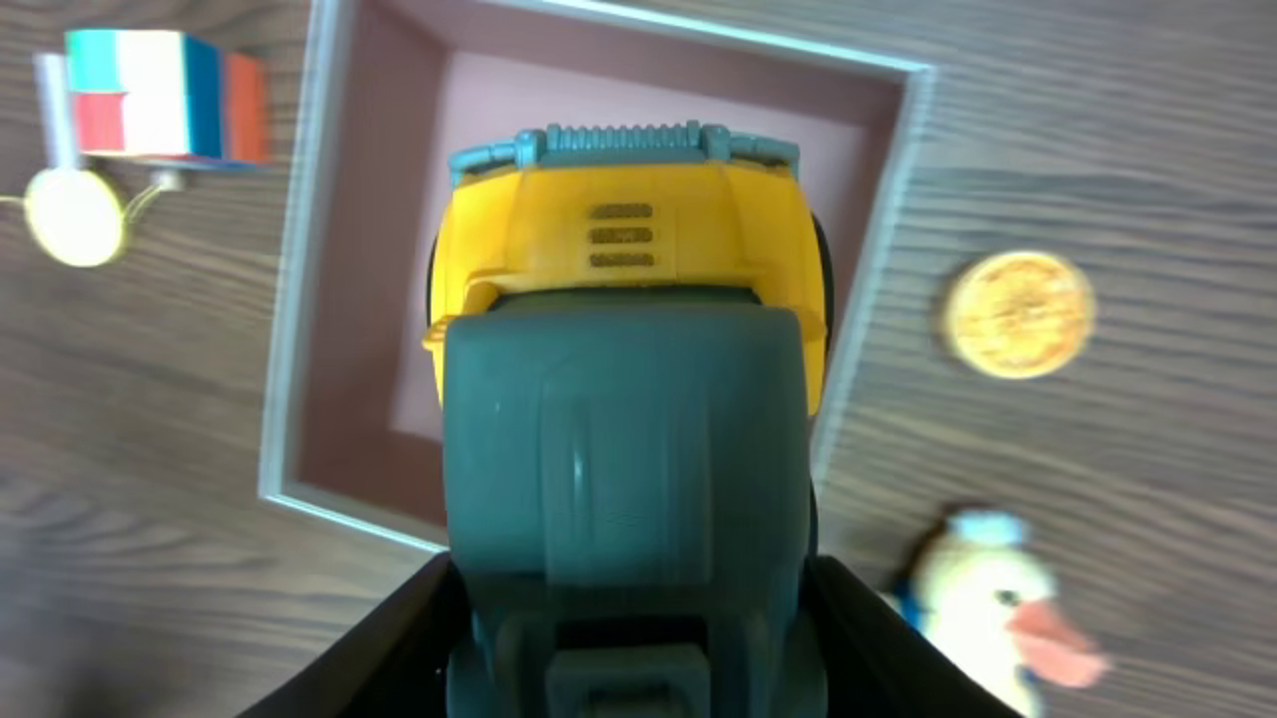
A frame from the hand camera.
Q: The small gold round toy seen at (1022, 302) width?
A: Around 56 millimeters.
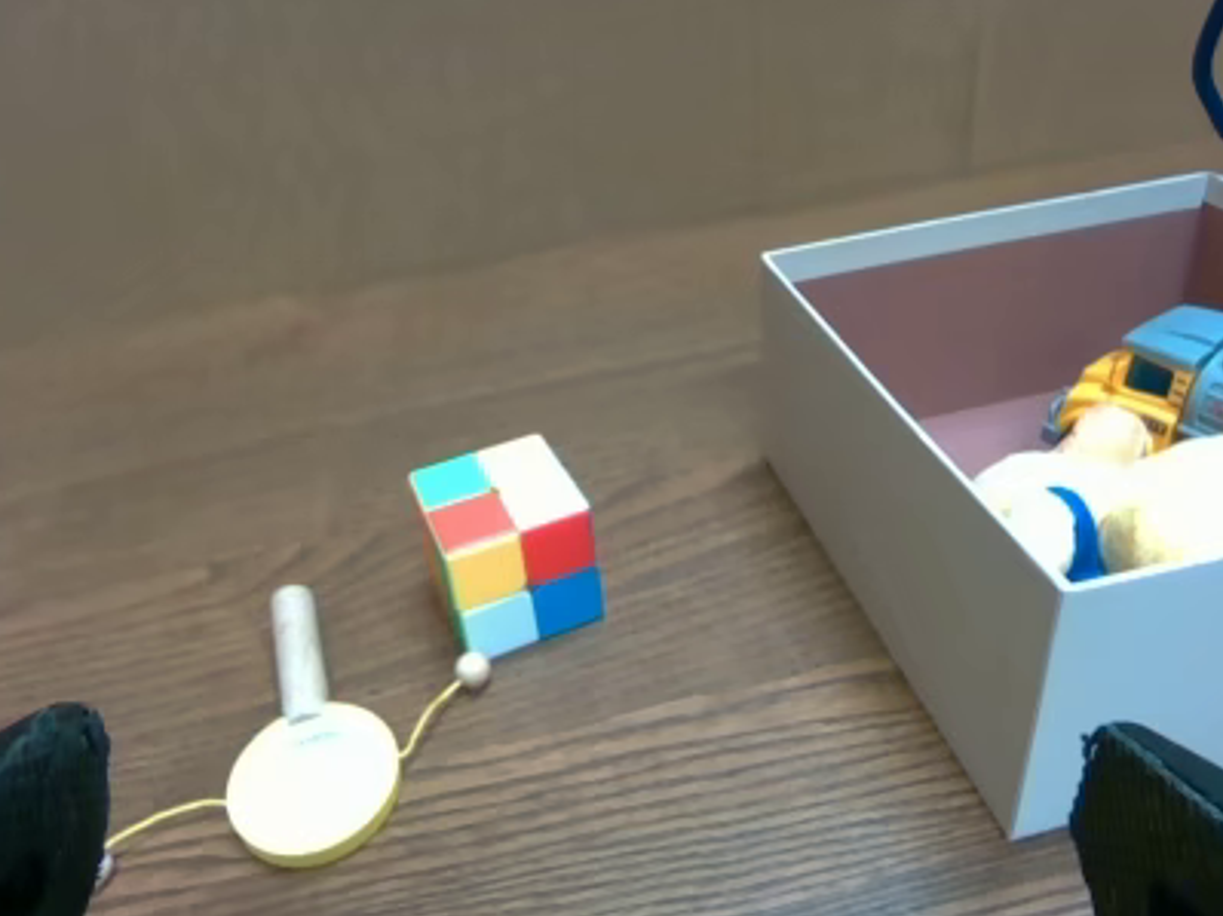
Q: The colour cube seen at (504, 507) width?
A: Around 51 millimeters.
